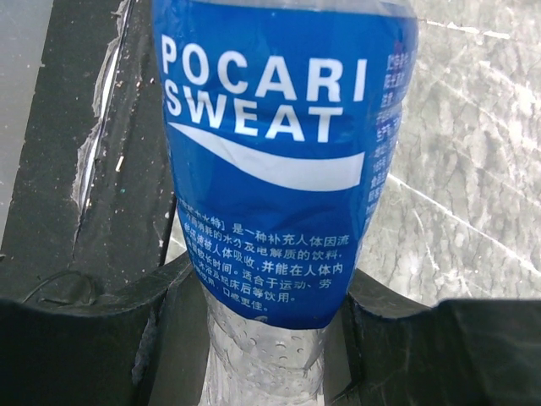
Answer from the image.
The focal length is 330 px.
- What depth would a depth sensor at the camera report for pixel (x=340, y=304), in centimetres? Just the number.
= 7.8
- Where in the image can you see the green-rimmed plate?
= not in view
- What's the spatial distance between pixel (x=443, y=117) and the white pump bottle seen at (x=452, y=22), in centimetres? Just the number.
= no white pump bottle visible
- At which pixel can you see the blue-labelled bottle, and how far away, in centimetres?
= (x=279, y=128), 5.3 centimeters
